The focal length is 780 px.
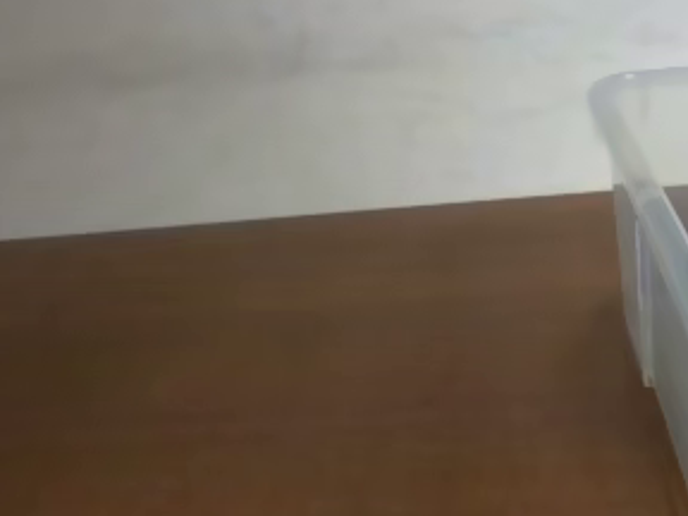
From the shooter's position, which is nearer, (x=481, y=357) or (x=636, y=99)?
(x=636, y=99)

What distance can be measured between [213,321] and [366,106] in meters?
0.204

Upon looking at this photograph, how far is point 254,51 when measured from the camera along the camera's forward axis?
60.1 centimetres

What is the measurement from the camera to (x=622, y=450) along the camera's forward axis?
1.117 feet

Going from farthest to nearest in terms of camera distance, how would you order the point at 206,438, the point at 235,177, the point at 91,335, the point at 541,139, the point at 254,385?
the point at 235,177, the point at 541,139, the point at 91,335, the point at 254,385, the point at 206,438

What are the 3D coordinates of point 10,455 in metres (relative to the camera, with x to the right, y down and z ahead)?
(-0.171, 0.104, 0.431)

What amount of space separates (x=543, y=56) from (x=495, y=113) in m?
0.055

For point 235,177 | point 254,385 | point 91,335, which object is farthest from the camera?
point 235,177

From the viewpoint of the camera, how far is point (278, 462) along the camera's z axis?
383 millimetres

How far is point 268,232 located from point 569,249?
241mm

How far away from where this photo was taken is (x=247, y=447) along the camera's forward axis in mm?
397

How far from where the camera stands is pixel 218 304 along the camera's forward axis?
541 millimetres

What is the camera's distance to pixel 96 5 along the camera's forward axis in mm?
608

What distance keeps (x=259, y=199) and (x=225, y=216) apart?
0.109ft

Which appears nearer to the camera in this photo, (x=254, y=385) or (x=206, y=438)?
(x=206, y=438)

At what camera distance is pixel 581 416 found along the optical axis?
36.8 cm

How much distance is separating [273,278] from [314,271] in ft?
0.095

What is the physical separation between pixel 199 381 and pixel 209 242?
0.200 meters

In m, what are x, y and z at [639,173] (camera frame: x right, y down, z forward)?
(0.113, -0.033, 0.285)

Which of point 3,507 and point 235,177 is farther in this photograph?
point 235,177

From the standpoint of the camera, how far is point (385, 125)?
607mm

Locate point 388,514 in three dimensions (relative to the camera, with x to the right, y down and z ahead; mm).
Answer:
(20, 113, 336)

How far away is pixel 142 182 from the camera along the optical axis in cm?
66.5
